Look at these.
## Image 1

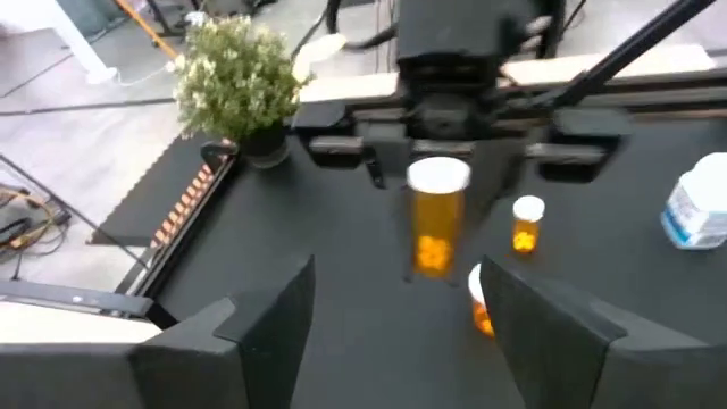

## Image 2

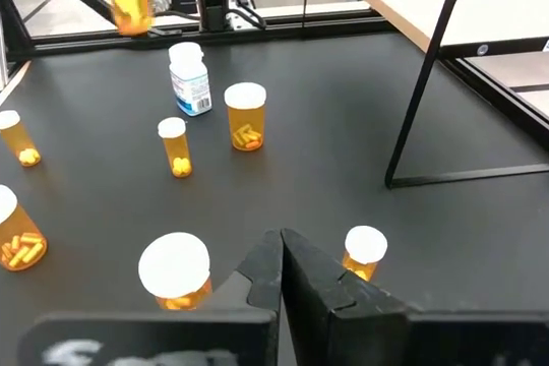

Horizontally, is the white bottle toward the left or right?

left

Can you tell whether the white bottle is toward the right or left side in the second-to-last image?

right

